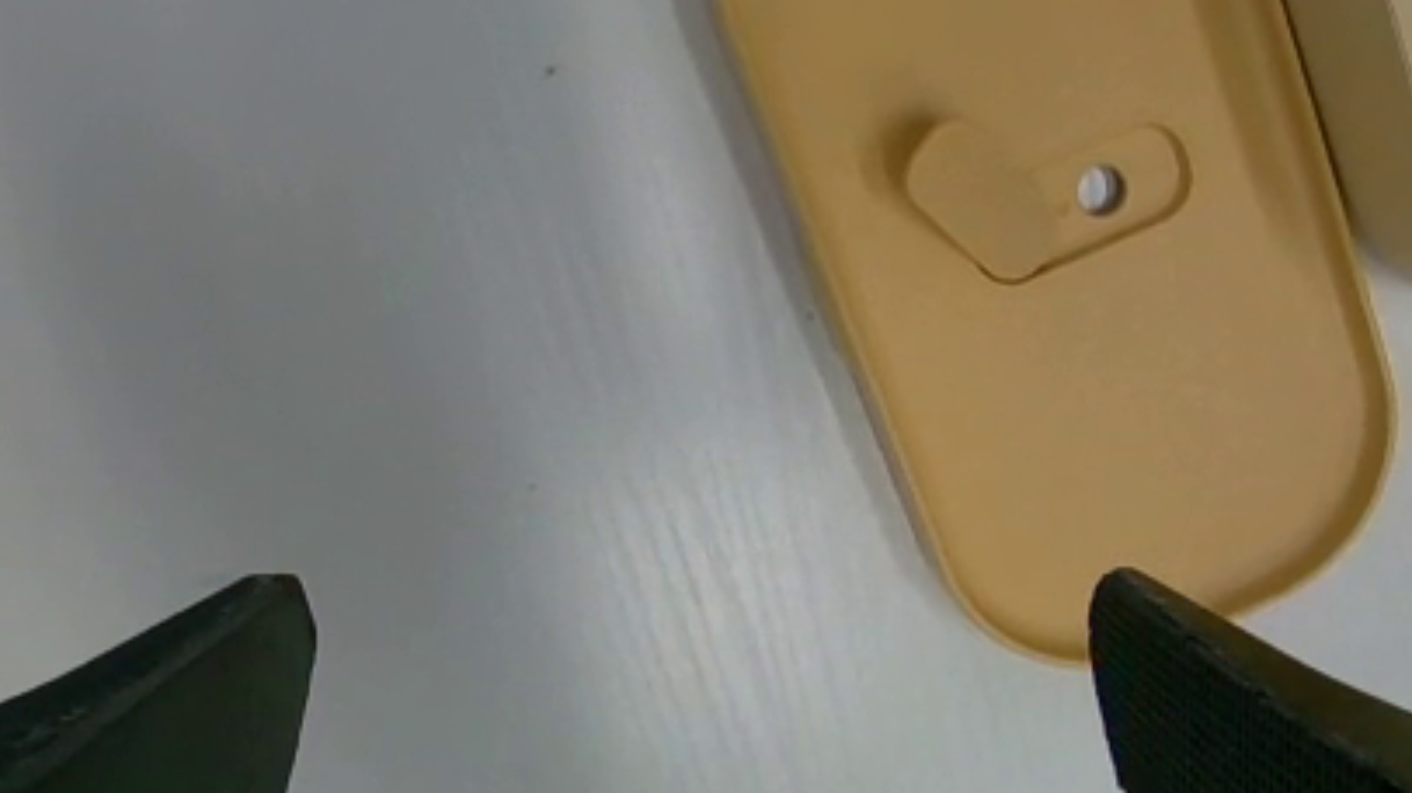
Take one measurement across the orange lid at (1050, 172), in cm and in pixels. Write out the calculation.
True span ≈ 10.1 cm
Endpoints: (810, 246), (1306, 94)
Span in pixels = √((1306 − 810)² + (246 − 94)²) = 519 px
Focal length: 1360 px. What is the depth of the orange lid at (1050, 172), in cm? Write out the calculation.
Distance from the camera = focal length × true span / span in pixels = 1360 × 10.1 / 519 = 26.5 cm
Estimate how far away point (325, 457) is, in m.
0.26
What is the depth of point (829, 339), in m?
0.27
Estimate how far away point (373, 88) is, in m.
0.25
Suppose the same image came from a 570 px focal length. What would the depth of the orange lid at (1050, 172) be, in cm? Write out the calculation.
Distance from the camera = focal length × true span / span in pixels = 570 × 10.1 / 519 = 11.1 cm
